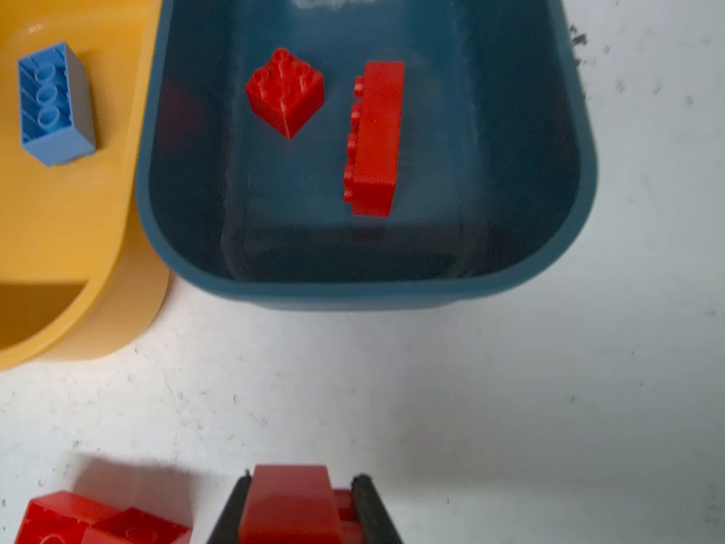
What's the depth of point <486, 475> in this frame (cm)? Somewhere near 16.8 centimetres.
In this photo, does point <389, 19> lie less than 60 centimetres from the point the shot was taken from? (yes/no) Yes.
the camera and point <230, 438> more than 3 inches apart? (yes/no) Yes.
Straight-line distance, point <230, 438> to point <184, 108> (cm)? They're about 14.5 centimetres apart.
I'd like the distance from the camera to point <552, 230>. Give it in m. It's 0.135 metres away.
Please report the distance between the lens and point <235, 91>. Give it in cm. Approximately 21.6 centimetres.
